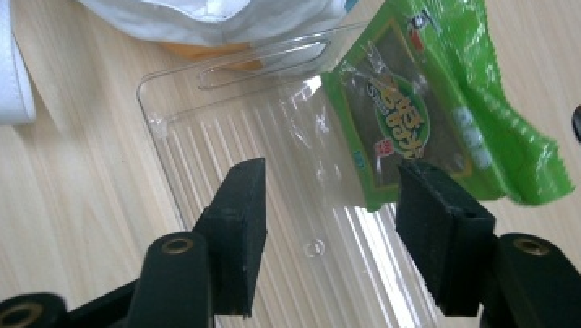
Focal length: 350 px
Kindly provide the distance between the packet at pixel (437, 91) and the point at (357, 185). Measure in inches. about 5.2in
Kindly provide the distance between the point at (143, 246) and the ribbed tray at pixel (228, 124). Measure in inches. about 4.1in
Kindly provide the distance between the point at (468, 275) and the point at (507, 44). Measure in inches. about 13.6in
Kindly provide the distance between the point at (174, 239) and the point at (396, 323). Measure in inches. about 10.0in
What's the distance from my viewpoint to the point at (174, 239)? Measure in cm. about 7.1cm
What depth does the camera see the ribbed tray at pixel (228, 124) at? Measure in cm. about 26.8cm
